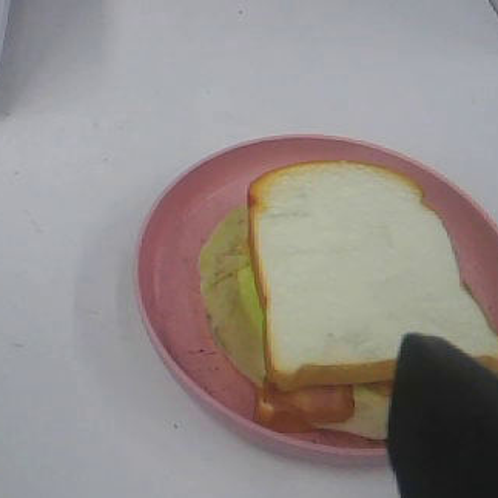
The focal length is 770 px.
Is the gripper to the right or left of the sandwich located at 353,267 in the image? Left.
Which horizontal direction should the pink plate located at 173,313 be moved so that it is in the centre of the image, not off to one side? Right.
